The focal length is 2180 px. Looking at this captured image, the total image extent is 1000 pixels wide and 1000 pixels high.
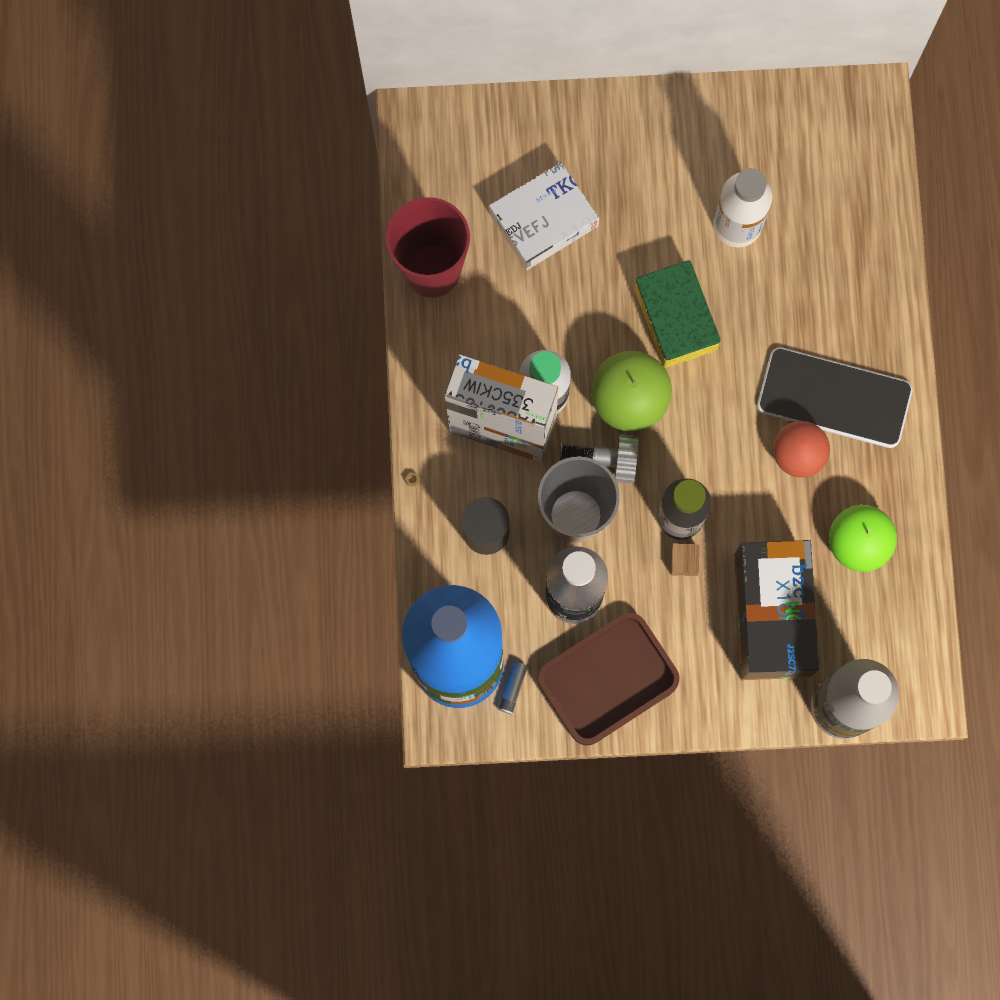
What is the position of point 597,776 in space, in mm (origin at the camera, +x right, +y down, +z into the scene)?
(122, 346, 2730)

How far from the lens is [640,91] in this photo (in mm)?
2254

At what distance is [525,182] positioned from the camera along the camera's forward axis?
7.338ft

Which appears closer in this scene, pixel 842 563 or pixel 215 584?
pixel 842 563

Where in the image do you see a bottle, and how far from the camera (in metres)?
(575, 584), 1.984 metres

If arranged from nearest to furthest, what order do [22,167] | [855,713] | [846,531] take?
1. [855,713]
2. [846,531]
3. [22,167]

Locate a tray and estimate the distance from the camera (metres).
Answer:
[608, 679], 2.140 metres

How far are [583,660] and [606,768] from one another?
0.617m

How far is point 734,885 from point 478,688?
824 millimetres

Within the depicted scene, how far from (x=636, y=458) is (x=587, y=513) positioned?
7.9 centimetres

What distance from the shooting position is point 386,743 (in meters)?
2.739

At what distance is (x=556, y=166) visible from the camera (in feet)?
7.253

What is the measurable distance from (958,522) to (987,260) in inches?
13.82

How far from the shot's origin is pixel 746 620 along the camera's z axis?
81.88 inches

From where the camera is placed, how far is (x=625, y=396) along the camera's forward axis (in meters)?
2.121

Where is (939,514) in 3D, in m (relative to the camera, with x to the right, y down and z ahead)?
(0.437, 0.014, 2.170)

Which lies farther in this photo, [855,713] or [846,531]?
[846,531]

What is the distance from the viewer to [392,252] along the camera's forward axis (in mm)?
2110

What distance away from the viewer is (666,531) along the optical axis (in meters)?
2.154
